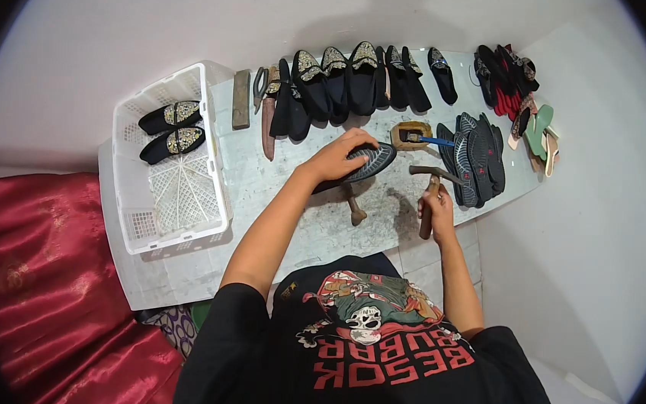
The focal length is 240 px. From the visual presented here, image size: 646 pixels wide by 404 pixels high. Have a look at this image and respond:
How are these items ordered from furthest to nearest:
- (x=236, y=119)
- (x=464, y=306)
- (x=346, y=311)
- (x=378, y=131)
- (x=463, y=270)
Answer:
(x=378, y=131)
(x=236, y=119)
(x=463, y=270)
(x=464, y=306)
(x=346, y=311)

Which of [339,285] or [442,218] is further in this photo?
[442,218]

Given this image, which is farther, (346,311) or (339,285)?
(339,285)

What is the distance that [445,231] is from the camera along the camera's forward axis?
1.495 feet

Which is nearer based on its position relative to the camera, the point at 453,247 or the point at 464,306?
the point at 464,306

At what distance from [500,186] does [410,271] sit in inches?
36.65

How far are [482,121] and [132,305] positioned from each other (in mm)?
1534

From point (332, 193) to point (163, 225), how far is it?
0.572m

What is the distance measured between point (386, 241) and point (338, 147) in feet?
1.222

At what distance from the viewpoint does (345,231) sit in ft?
2.316

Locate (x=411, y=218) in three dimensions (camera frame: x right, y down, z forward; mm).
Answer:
(288, 51, 731)

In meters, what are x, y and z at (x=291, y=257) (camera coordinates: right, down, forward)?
(-0.094, 0.166, 0.694)

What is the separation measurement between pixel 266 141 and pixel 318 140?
0.158 metres

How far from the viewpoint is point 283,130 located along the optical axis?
671mm

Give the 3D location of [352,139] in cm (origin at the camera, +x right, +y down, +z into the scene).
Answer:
(6.3, -13.3, 48.5)

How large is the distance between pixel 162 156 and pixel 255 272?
0.587 metres

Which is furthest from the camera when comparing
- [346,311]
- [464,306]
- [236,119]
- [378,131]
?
[378,131]

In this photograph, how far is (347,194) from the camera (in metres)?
0.698

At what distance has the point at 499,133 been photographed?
29.89 inches

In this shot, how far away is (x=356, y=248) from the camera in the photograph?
70.2 cm

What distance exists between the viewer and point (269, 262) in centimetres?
38.7

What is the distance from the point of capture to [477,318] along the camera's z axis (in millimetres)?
366

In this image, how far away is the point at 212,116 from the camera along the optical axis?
2.172 feet
